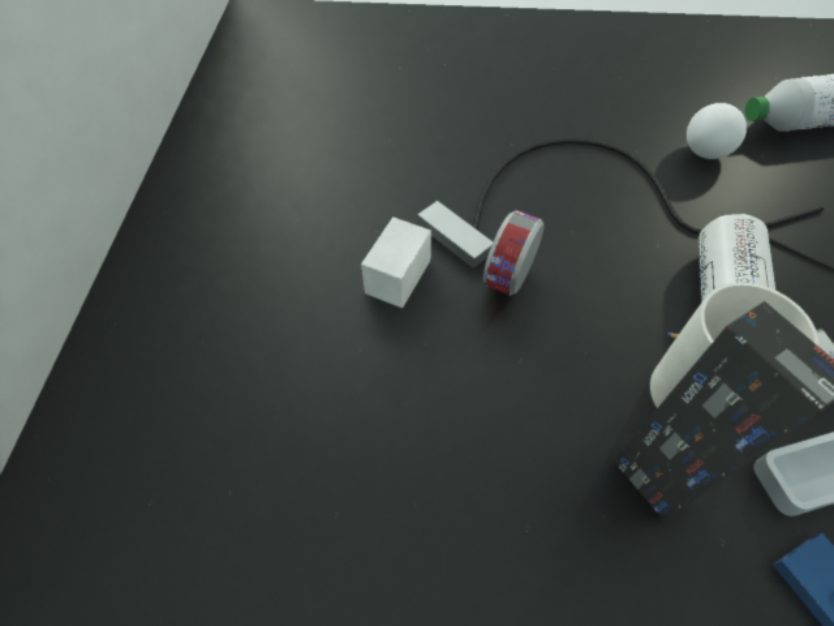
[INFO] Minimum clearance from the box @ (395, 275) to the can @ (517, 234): 70 mm
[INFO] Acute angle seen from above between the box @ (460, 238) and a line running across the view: 46 deg
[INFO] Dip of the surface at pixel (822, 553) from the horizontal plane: 0 deg
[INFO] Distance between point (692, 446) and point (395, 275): 305 mm
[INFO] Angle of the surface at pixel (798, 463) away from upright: 90 deg
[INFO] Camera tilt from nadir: 34 deg
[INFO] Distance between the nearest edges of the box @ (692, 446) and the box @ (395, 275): 258 mm
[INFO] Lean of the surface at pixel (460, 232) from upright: 90 deg
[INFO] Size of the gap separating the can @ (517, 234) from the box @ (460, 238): 12 mm
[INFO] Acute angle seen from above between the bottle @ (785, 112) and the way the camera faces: 80 deg
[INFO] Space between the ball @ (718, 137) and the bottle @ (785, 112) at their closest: 39 mm
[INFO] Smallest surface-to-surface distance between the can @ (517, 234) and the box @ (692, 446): 184 mm
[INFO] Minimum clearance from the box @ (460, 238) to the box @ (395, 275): 28 mm
